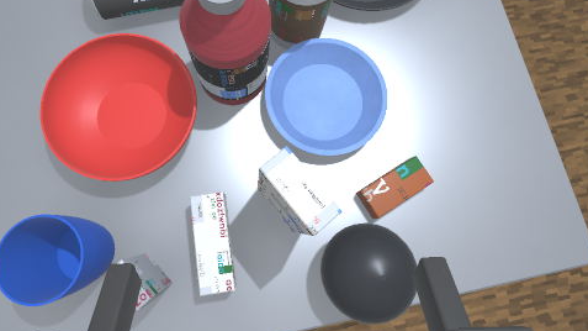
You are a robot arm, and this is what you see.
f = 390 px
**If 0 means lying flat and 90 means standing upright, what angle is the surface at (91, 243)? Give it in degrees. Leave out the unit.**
89

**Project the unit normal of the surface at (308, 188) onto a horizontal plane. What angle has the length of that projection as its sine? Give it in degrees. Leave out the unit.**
0

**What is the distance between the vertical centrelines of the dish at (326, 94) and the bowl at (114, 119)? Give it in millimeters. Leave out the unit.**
173

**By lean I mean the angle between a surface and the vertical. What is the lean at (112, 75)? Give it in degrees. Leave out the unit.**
62

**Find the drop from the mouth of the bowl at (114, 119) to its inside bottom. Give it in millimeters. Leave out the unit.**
34

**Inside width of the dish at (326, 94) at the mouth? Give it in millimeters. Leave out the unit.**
98

